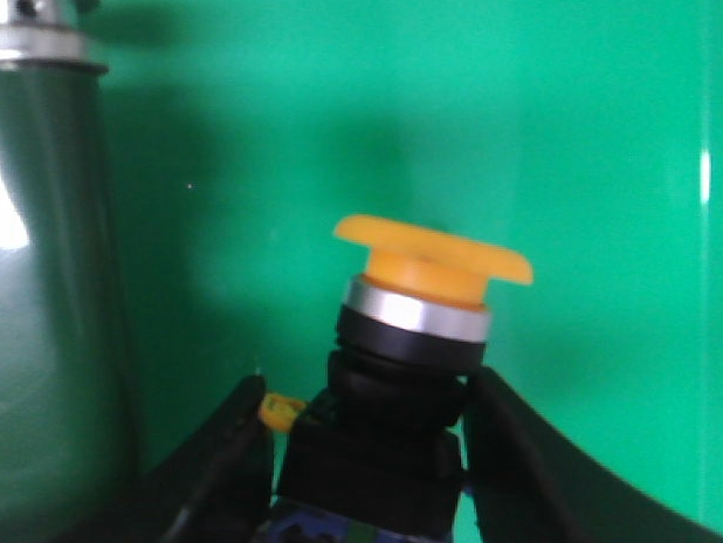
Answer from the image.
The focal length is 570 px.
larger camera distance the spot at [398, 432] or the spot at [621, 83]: The spot at [621, 83]
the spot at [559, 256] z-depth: 199 millimeters
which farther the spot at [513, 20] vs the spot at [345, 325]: The spot at [513, 20]
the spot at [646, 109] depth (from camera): 199 millimeters
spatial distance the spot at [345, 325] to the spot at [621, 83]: 147 millimeters
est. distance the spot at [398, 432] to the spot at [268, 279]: 83 millimeters
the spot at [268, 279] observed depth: 172 millimeters
